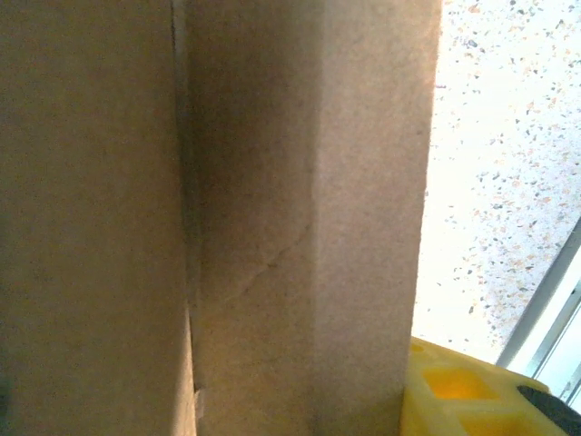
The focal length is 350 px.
The distance between the lens and pixel (488, 163) is 198 millimetres.
The estimated depth of pixel (574, 158) from the camera is 197 millimetres.
The camera depth at pixel (538, 103) is 192 millimetres.
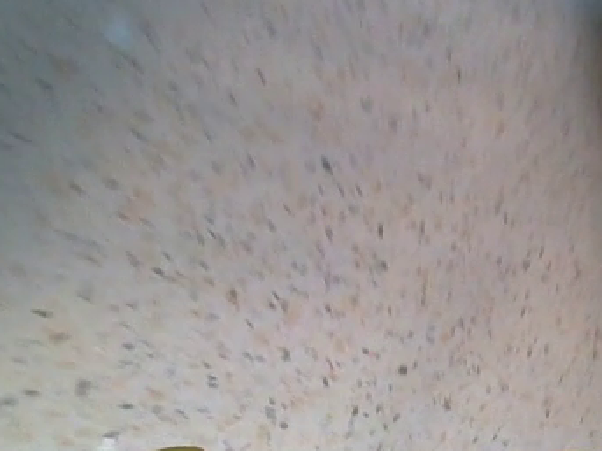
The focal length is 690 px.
The distance between the lens and pixel (392, 23) is 236 millimetres.
The estimated depth of pixel (114, 14) from the camera is 190 millimetres.
The camera depth at pixel (327, 139) is 221 millimetres.
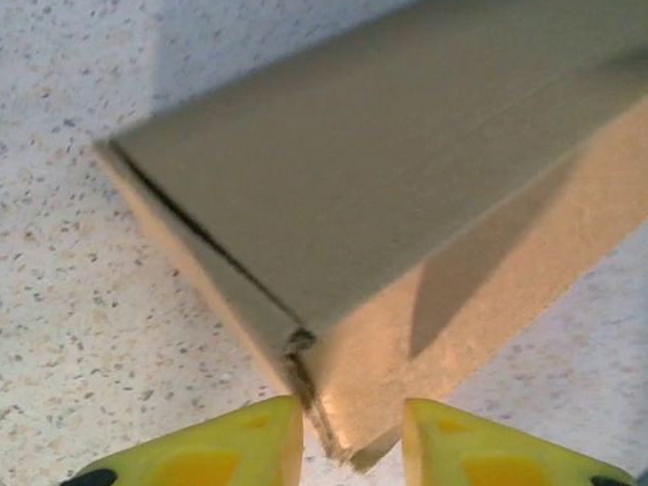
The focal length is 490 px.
The distance between the lens and pixel (176, 56) is 233 millimetres.
The estimated depth of pixel (192, 355) from the camera is 196 millimetres.
The camera depth at pixel (11, 371) is 181 millimetres.
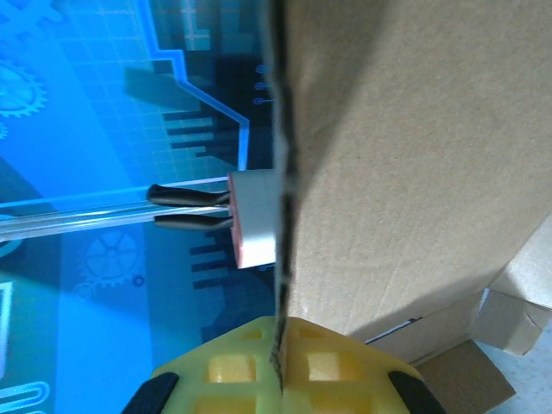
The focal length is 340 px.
The distance between the lens and pixel (179, 201) is 485 millimetres.
The estimated depth of pixel (204, 375) from the camera is 65 millimetres.
The camera depth at pixel (70, 214) is 805 millimetres.
